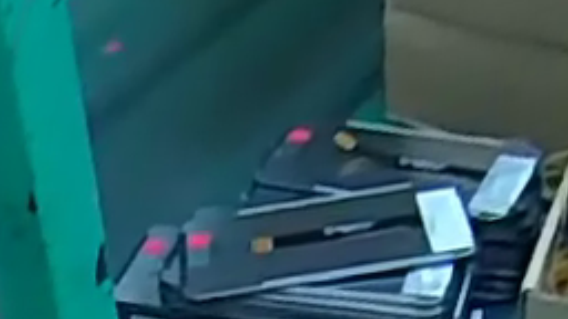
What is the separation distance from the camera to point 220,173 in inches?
39.23

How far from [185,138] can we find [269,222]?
0.850ft

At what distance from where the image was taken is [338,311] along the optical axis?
0.709 metres

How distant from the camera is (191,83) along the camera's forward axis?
1061 mm

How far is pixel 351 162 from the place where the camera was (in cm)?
81.4

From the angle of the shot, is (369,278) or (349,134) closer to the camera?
(369,278)

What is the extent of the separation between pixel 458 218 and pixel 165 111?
344 mm

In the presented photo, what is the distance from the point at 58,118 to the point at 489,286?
28.8 cm

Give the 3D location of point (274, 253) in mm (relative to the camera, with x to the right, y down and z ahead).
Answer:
(-5, 52, 735)

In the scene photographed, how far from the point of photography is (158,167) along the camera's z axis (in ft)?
3.201

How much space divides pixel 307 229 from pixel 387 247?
0.053 meters

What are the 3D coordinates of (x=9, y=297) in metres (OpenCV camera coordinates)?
(-0.135, 0.068, 0.646)

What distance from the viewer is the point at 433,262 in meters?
0.712

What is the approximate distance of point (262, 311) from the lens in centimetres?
71.1

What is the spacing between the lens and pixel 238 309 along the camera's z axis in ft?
2.336

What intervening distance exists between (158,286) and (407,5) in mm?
290

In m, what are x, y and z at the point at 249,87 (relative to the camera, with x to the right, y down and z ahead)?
(-0.027, -0.057, 1.063)

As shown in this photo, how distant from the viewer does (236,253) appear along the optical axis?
2.426ft

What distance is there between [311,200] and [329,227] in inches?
1.28
